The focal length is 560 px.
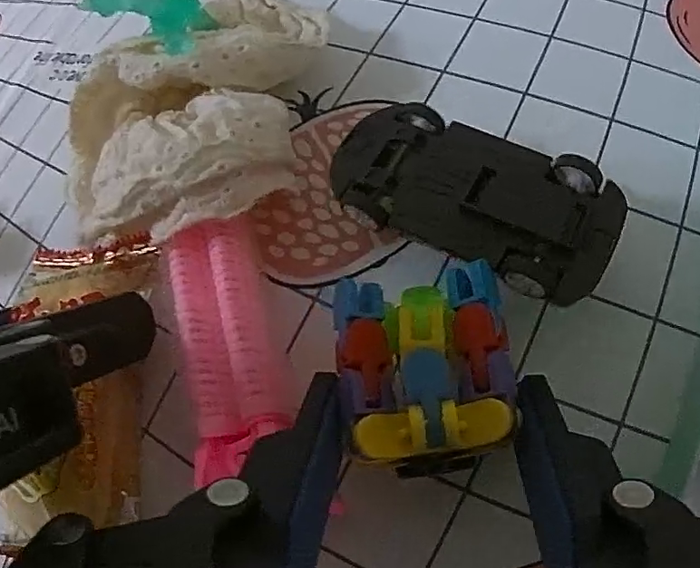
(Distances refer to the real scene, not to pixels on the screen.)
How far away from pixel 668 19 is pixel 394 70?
0.09 m

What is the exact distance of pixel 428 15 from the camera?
0.556ft

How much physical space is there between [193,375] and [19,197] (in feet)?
0.41

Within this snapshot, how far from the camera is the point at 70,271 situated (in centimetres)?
13.4

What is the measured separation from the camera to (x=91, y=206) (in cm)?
13.7

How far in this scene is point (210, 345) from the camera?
0.12 m

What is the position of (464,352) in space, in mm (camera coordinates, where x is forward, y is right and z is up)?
(102, 21, -13)

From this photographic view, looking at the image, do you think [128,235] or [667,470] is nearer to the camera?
[667,470]

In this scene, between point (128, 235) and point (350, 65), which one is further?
point (350, 65)

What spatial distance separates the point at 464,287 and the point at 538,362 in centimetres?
2.7

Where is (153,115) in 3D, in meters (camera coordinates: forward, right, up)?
(0.147, -0.057, 0.046)

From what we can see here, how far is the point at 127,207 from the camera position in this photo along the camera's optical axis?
12.6cm

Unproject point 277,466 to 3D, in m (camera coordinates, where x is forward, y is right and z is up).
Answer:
(0.087, -0.012, -0.030)

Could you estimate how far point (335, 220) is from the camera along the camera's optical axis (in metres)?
0.15

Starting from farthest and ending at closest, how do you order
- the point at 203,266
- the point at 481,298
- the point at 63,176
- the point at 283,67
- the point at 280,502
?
the point at 63,176 → the point at 283,67 → the point at 203,266 → the point at 481,298 → the point at 280,502

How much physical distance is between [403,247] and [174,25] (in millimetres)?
92

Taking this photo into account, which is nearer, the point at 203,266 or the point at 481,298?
the point at 481,298

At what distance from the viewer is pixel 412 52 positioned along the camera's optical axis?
16.4 centimetres

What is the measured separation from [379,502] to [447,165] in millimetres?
77

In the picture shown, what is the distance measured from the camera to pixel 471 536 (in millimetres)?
109

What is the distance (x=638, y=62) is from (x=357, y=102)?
0.09m

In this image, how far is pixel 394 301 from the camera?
0.438 ft

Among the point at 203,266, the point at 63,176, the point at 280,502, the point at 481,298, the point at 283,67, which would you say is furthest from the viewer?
the point at 63,176
